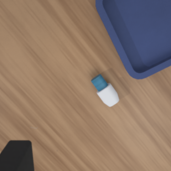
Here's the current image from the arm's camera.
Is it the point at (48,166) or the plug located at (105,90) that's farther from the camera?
the point at (48,166)

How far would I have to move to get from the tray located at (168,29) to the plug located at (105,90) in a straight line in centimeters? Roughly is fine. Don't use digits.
eight centimetres

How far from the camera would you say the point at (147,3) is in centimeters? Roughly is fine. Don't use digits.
eighteen centimetres

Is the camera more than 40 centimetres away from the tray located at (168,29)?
no

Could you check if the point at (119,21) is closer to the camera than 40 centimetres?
yes

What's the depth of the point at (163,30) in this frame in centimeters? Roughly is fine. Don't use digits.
eighteen centimetres

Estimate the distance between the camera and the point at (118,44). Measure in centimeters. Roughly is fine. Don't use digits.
eighteen centimetres

